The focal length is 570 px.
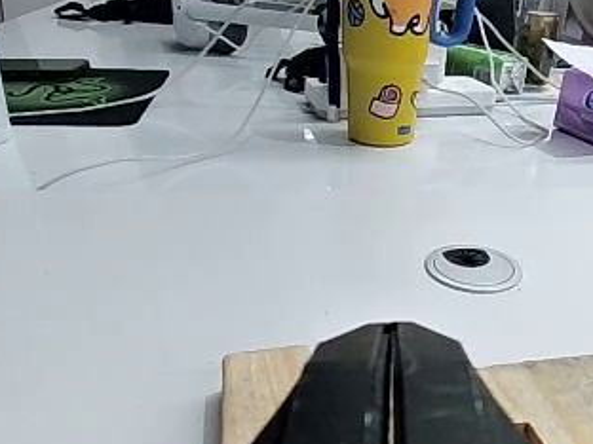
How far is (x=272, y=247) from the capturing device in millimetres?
371

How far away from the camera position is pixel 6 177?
48.8 centimetres

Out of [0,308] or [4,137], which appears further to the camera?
[4,137]

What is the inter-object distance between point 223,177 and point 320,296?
0.205 meters

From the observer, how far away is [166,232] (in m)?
0.394

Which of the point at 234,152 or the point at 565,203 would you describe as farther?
the point at 234,152

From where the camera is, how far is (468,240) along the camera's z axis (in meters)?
0.376

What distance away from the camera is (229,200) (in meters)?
0.445

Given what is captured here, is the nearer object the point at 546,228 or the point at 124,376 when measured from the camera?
the point at 124,376

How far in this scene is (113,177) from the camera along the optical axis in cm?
48.9

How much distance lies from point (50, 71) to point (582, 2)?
1.339 m

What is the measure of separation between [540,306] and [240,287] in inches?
6.56

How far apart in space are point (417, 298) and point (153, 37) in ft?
3.223

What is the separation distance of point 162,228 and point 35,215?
0.088 meters

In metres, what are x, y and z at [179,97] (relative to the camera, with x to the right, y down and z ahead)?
(-0.136, -0.145, 0.748)

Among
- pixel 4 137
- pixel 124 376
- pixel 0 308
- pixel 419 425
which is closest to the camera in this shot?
pixel 419 425

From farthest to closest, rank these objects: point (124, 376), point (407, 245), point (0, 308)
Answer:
1. point (407, 245)
2. point (0, 308)
3. point (124, 376)

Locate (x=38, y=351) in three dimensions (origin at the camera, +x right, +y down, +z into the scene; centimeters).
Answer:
(-11.5, 6.0, 27.6)

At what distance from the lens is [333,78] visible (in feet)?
2.004

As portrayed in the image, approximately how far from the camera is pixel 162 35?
3.902 feet

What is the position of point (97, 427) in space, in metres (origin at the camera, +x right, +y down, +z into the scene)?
(-0.076, 0.080, 0.228)

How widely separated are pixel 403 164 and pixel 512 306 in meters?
0.249

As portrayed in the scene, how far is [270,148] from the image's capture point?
0.565 meters
